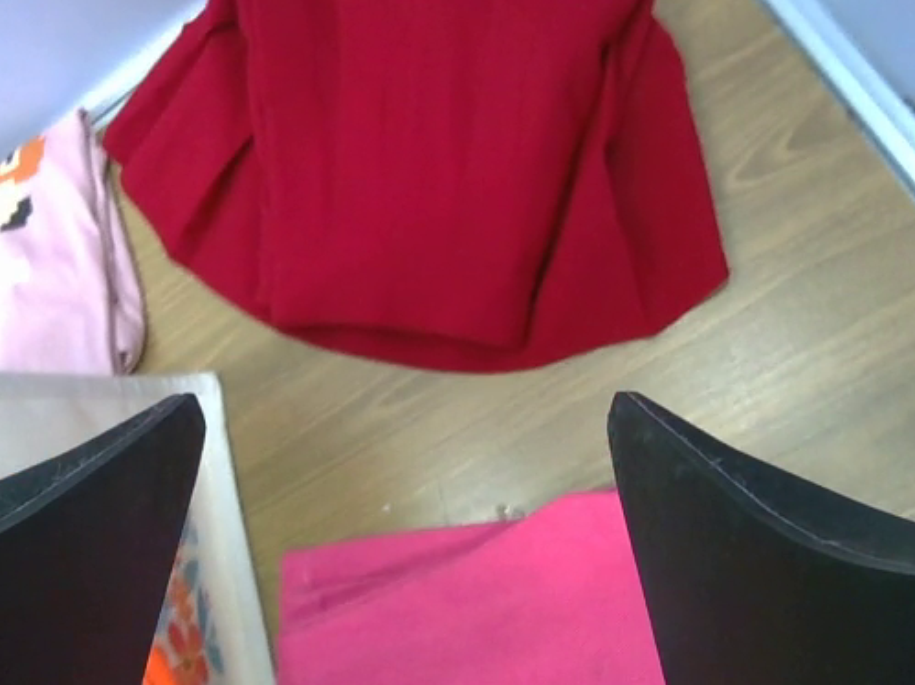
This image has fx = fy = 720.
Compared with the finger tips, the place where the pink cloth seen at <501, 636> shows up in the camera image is lower.
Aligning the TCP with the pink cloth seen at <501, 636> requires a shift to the right.
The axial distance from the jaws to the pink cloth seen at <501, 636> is 2.1 cm.
